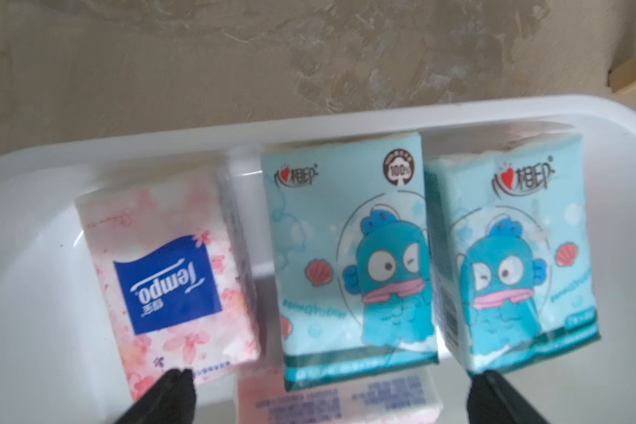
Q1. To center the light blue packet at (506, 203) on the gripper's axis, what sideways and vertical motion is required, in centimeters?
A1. 5 cm to the right, 3 cm up.

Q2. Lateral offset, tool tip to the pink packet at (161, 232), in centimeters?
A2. 6 cm to the left.

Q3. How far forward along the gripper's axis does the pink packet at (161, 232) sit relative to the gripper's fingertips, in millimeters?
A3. 42 mm.

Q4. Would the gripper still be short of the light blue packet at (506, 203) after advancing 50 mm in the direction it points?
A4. Nope.

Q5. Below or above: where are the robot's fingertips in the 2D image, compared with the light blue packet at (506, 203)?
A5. Below.

